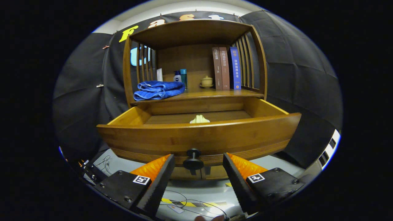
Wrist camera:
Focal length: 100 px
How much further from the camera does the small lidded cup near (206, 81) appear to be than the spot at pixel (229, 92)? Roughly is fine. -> 0.15 metres
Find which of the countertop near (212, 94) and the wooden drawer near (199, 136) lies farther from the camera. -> the countertop
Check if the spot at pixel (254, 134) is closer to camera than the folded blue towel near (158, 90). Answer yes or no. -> yes
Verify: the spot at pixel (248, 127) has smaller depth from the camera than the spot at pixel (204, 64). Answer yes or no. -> yes
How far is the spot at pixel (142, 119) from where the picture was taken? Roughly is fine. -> 0.38 metres
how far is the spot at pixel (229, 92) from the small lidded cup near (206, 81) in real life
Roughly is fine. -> 0.21 metres
